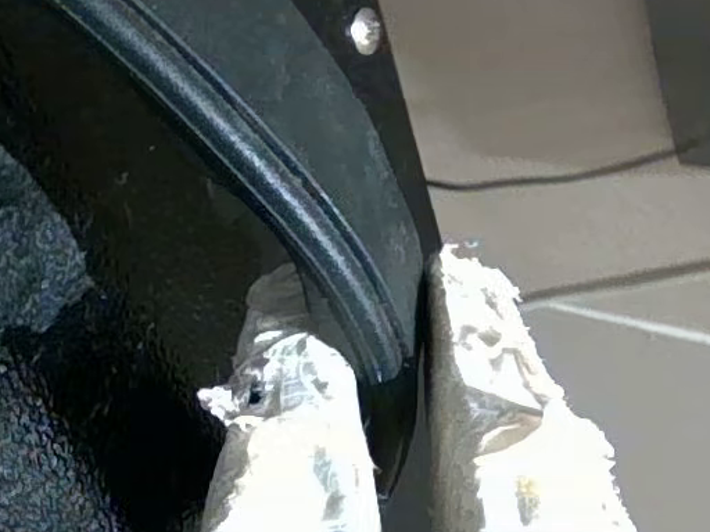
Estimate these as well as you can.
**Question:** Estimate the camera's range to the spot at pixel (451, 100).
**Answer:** 40.1 cm

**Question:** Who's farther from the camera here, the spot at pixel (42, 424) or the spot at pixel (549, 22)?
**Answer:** The spot at pixel (549, 22)

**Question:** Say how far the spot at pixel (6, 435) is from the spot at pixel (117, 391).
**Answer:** 2.0 cm

